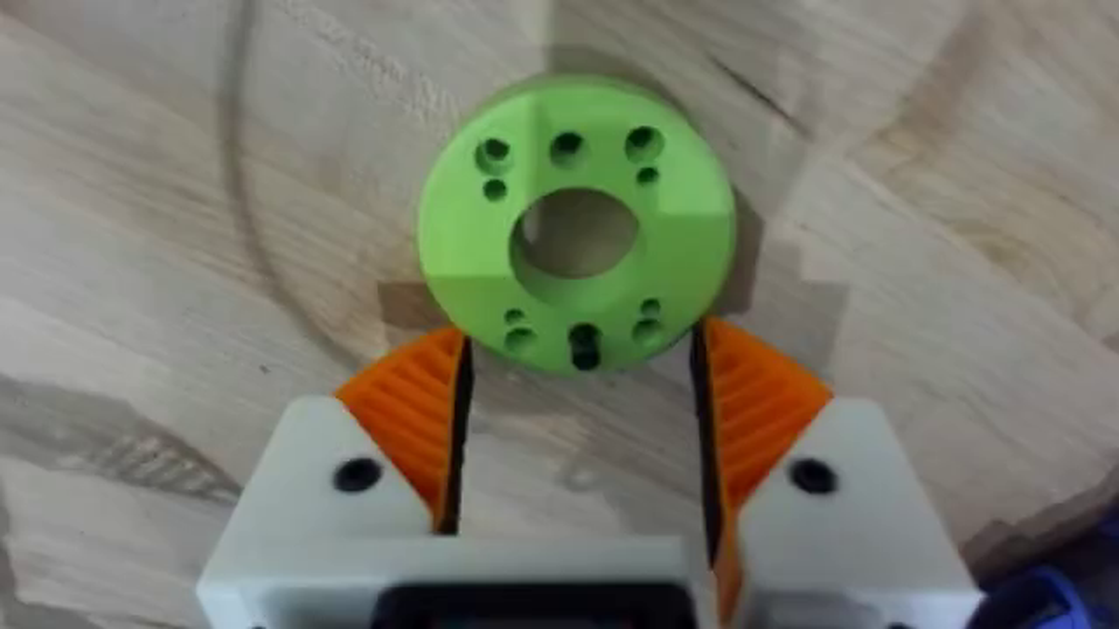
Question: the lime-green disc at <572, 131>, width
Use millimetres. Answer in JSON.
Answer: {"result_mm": 85}

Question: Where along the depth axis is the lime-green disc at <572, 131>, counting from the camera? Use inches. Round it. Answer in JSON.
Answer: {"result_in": 6}

